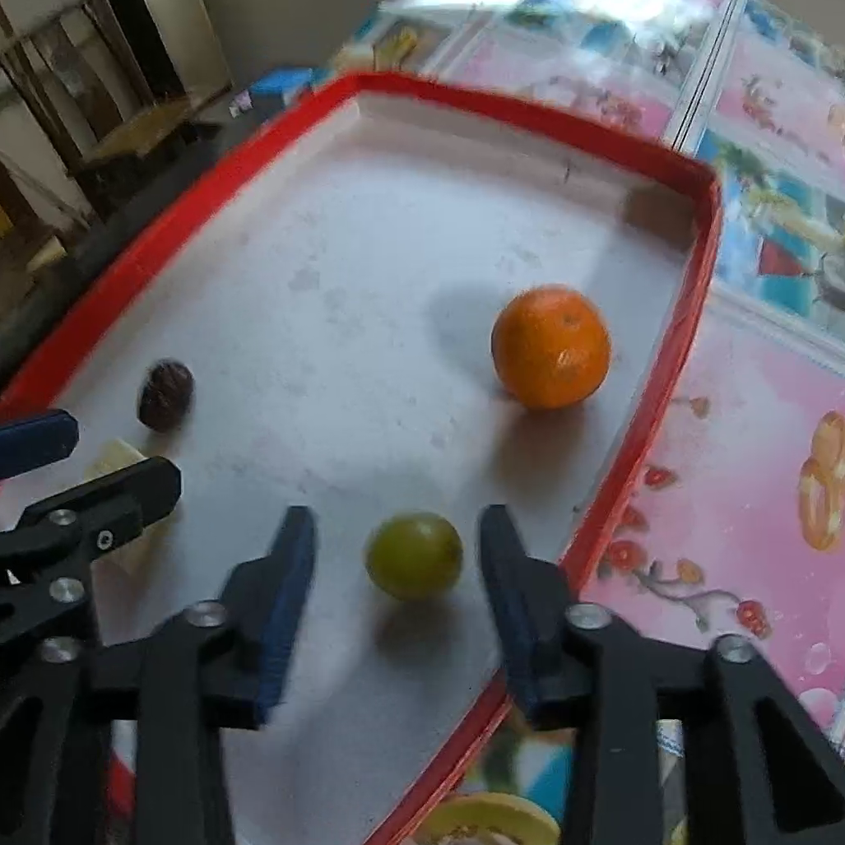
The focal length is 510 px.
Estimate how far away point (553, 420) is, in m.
0.145
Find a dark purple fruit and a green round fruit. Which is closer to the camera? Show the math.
Dark purple fruit: pixel (169, 388), depth ≈ 15.7 cm
Green round fruit: pixel (415, 551), depth ≈ 10.8 cm
Compare the depths: 10.8 < 15.7
Closer to the camera: green round fruit
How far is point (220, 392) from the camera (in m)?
0.170
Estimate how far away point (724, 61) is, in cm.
22.5
